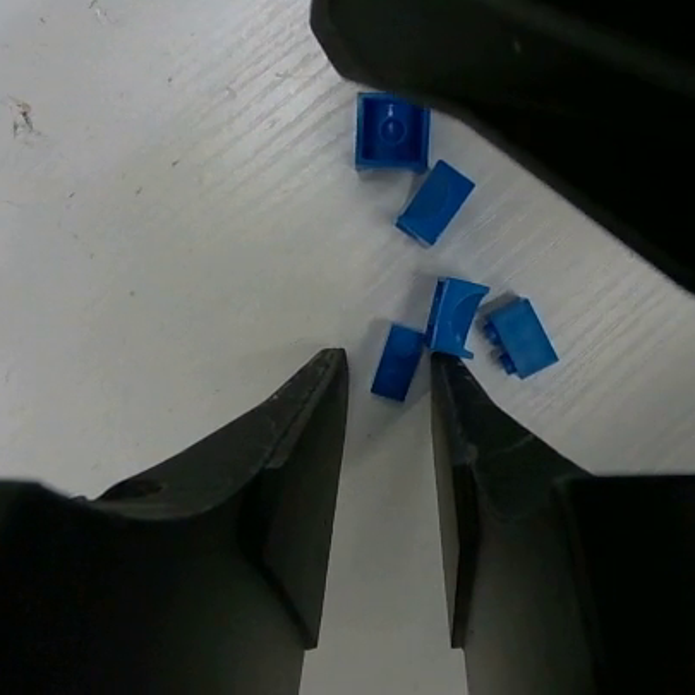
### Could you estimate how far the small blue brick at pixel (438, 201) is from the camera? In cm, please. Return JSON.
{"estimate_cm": 15}

